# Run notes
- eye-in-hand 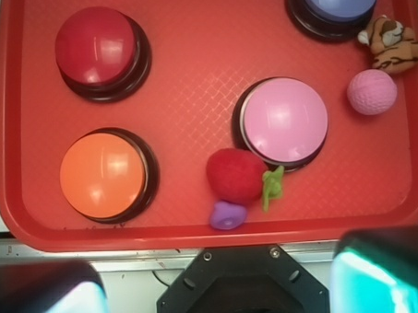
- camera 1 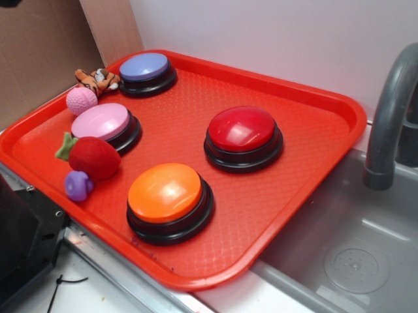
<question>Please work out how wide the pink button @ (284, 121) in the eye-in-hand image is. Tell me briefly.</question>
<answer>Just about 3.0 inches.</answer>
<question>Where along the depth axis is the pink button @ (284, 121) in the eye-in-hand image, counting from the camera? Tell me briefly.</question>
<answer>About 9.9 inches.</answer>
